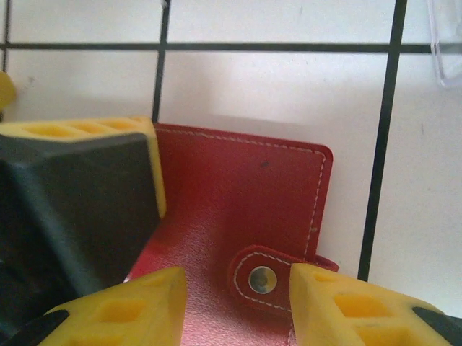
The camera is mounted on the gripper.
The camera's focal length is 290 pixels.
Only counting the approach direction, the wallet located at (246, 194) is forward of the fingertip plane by 2.7 centimetres.
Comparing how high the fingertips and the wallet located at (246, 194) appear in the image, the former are lower.
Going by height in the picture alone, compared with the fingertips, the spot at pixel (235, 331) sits lower.
